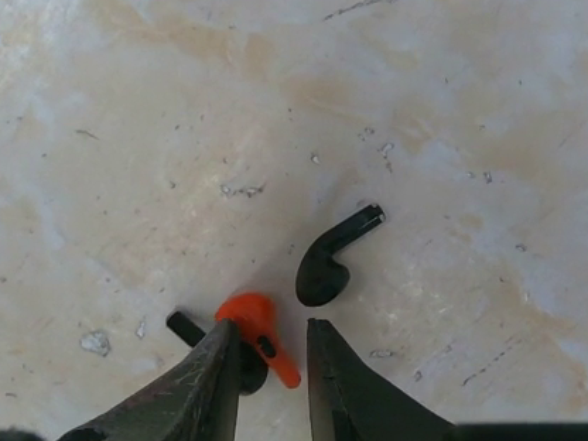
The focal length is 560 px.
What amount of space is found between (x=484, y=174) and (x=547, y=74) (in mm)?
30

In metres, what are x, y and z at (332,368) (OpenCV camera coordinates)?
(0.007, 0.028, 0.103)

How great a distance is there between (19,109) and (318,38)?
0.084 m

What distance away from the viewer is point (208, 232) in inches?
6.15

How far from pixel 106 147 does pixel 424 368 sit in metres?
0.111

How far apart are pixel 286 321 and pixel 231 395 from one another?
0.135 ft

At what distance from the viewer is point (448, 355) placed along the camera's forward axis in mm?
160

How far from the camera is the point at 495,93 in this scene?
0.147 meters

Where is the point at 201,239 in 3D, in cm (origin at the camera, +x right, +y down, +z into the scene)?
(-2.6, 0.6, 15.7)

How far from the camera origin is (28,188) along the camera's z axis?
0.156 m

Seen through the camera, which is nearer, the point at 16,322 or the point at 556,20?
the point at 556,20

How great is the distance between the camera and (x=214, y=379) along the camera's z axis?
0.098m

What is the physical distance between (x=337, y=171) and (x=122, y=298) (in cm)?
7.2

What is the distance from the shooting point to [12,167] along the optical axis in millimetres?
155

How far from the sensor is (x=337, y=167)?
0.152m

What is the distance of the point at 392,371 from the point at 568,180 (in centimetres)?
7.2

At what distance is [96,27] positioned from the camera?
14.8cm

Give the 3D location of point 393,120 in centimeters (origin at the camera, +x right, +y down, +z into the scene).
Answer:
(2.6, -2.6, 14.9)

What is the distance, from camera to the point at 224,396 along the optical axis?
0.104m
